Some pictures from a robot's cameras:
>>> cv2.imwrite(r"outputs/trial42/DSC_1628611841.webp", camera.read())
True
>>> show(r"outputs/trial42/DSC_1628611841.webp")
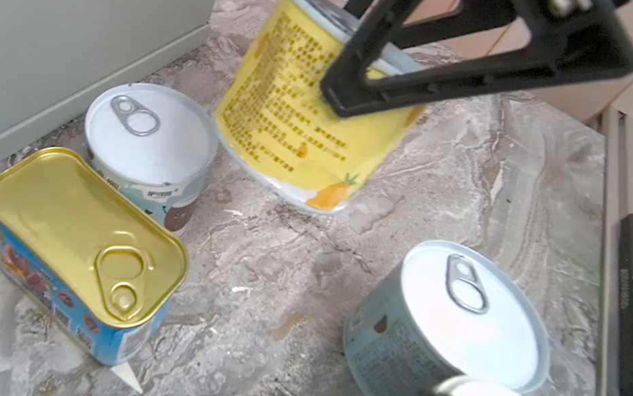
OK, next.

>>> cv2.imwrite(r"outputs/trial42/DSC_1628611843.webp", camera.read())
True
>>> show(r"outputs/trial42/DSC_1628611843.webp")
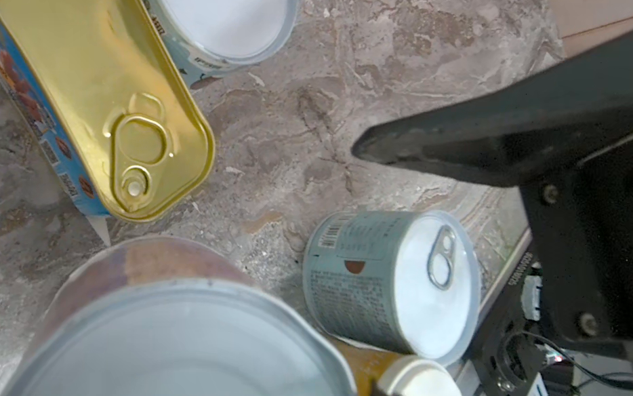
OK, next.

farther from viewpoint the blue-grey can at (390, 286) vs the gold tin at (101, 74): the blue-grey can
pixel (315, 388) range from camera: 0.093 m
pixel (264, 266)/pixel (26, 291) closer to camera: pixel (26, 291)
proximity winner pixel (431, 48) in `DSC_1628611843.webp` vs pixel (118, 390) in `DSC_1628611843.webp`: pixel (118, 390) in `DSC_1628611843.webp`
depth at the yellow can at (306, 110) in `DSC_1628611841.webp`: 0.175 m
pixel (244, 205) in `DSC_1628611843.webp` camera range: 0.258 m
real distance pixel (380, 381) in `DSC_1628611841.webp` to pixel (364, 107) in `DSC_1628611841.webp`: 0.158 m
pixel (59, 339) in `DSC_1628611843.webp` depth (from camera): 0.071 m
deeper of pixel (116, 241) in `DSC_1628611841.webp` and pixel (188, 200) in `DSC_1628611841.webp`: pixel (188, 200) in `DSC_1628611841.webp`
